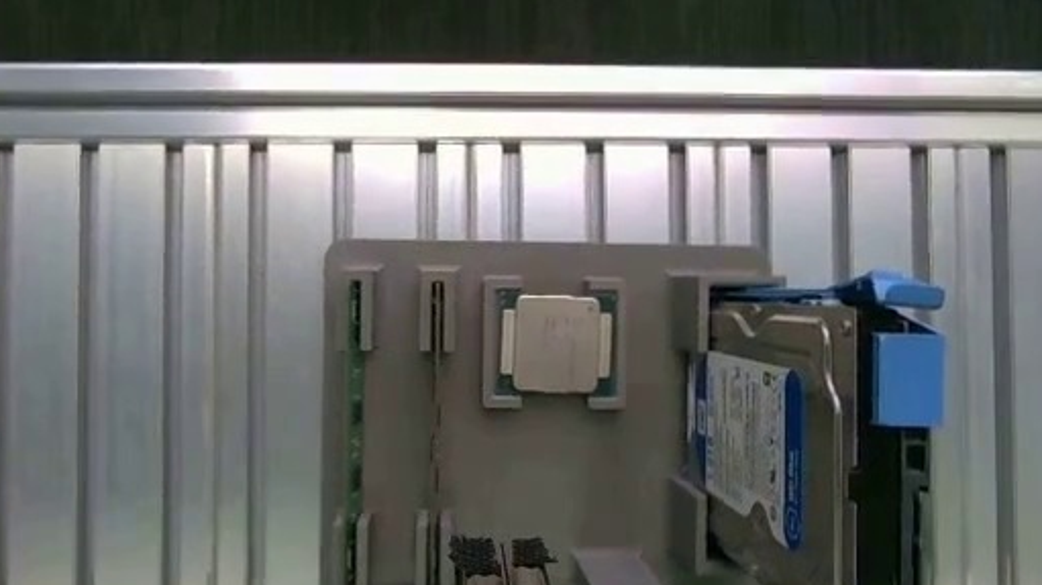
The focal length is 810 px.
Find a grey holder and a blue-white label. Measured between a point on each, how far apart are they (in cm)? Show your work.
Grey holder: pixel (627, 274), depth ≈ 37.6 cm
Blue-white label: pixel (759, 447), depth ≈ 28.9 cm
Difference in the image plane ≈ 6.8 cm
Depth difference = 37.6 - 28.9 = 8.7 cm
Straight-line distance = sqrt(difference in the image plane^2 + depth difference^2) = sqrt(6.8^2 + 8.7^2) = 11.0 cm
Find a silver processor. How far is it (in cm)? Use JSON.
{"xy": [553, 345], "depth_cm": 36.0}
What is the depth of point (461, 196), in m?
0.382
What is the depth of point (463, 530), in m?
0.368
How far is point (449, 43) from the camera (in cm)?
123.6
